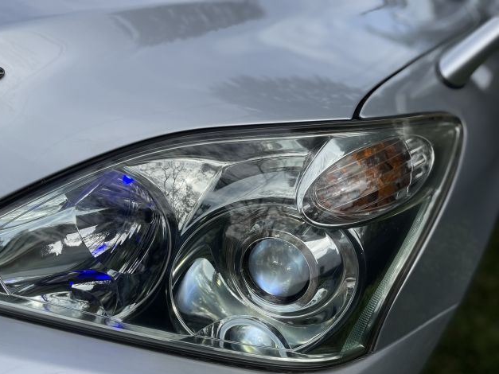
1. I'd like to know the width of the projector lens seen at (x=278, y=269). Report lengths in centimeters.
Maybe 6.8 centimetres.
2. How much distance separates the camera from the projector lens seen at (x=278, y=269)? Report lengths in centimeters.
Its depth is about 101.8 centimetres.
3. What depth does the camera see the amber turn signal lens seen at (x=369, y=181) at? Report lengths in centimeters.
The depth is 100.6 centimetres.
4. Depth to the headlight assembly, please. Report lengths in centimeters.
The depth is 102.1 centimetres.
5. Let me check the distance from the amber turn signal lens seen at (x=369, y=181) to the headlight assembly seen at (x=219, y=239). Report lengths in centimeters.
Around 15.8 centimetres.
